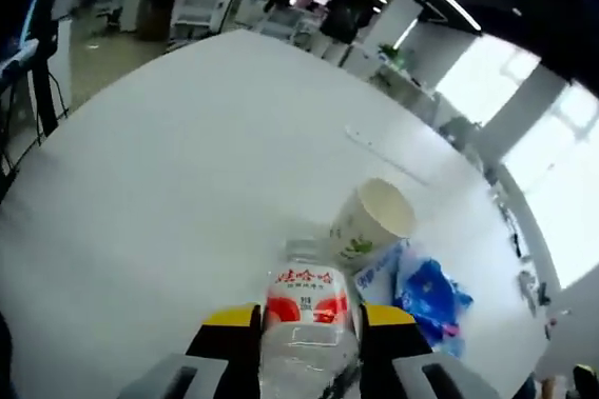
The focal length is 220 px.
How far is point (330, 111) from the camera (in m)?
0.461
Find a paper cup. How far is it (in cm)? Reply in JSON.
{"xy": [367, 217], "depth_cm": 18.1}
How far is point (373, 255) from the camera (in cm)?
21.7
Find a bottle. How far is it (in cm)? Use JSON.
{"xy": [308, 341], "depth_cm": 8.0}
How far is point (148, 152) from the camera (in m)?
0.208
